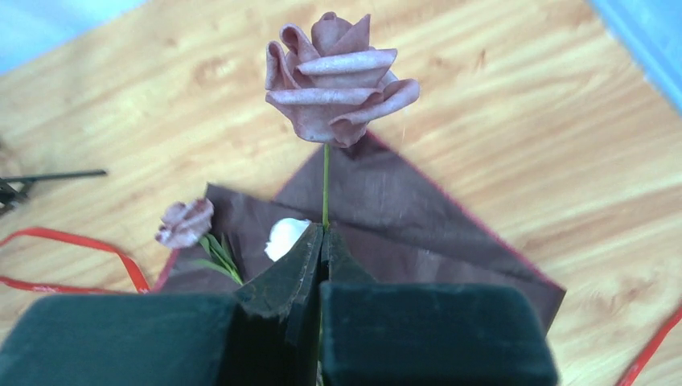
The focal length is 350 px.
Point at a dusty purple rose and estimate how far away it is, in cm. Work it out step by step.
Pixel: (332, 84)
Edges: (297, 26), (366, 125)
Size in the image = √((366 - 297)² + (125 - 26)²) = 121 px
True size ≈ 3.6 cm
Depth = focal length × true size / size in the image = 350 × 3.6 / 121 = 10.4 cm
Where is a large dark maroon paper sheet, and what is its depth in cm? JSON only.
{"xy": [415, 219], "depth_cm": 28.0}
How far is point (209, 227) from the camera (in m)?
0.308
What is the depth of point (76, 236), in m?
0.361
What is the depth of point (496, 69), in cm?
31.0
